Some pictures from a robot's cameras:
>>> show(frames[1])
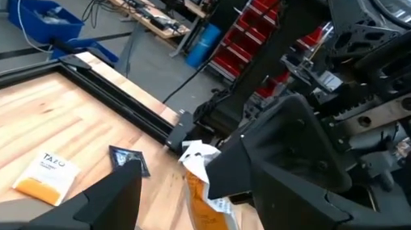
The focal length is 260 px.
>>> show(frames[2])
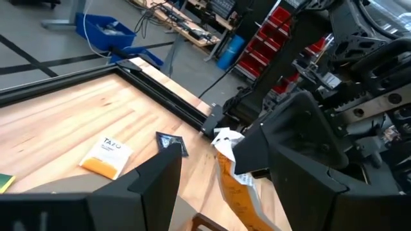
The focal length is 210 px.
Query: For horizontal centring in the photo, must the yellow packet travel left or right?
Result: Right
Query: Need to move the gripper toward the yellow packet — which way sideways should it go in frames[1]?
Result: Left
